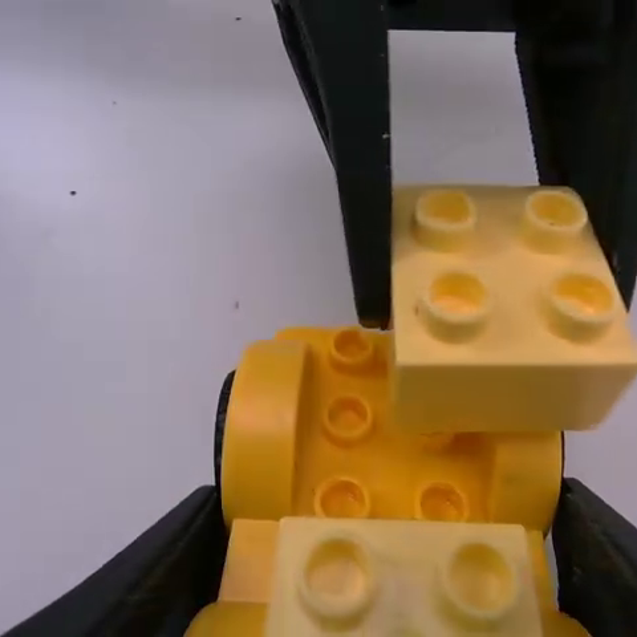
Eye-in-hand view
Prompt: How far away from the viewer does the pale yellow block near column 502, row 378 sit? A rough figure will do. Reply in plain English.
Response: Looking through the camera, the pale yellow block near column 502, row 378 is about 7 cm away.

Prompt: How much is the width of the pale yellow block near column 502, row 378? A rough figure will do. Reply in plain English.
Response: Width-wise, the pale yellow block near column 502, row 378 comes in at 3 cm.

